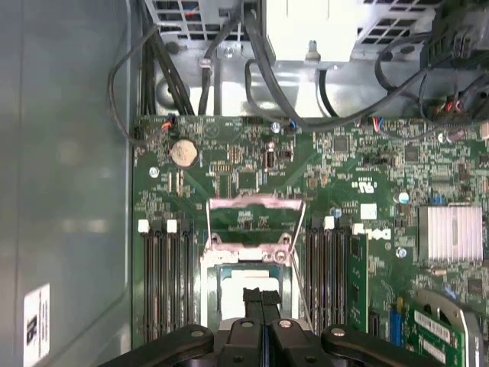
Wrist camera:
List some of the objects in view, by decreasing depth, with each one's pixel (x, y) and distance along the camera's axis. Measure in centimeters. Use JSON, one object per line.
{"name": "black cable", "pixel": [259, 112], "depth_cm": 24.7}
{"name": "black cable", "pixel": [327, 105], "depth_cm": 24.4}
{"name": "black memory slot", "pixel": [315, 285], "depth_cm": 23.7}
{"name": "black memory slot", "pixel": [322, 311], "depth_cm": 23.6}
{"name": "black cable", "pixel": [420, 101], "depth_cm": 23.5}
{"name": "black memory slot", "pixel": [308, 276], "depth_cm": 23.4}
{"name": "black memory slot", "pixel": [188, 318], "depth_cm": 23.4}
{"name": "black memory slot", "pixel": [166, 257], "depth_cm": 23.3}
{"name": "silver heat sink", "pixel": [450, 234], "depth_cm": 23.2}
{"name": "black memory slot", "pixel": [155, 247], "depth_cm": 23.2}
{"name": "black cable", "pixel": [379, 73], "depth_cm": 23.2}
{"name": "black memory slot", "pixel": [147, 293], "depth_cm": 23.2}
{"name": "blue connector", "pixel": [396, 319], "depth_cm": 23.1}
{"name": "black memory slot", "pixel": [160, 237], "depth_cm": 22.4}
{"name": "black cable", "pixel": [153, 30], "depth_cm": 22.2}
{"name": "black cable", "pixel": [234, 20], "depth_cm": 21.0}
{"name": "green motherboard", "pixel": [364, 248], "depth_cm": 20.9}

